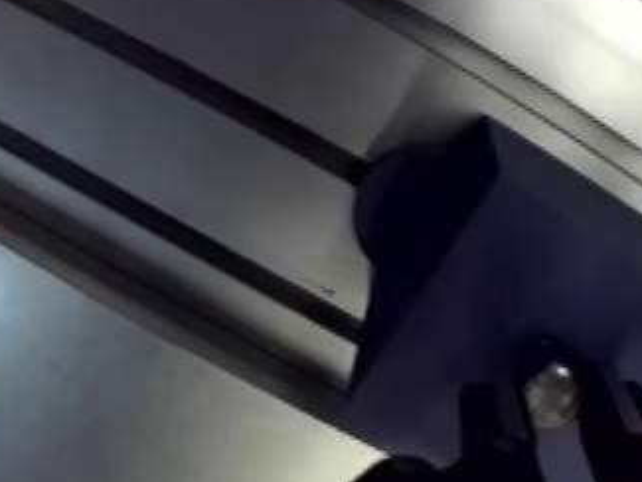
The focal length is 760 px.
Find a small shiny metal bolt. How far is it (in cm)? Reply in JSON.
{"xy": [550, 388], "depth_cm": 17.4}
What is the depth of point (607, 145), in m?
0.236
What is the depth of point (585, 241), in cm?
17.2
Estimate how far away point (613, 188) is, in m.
0.237
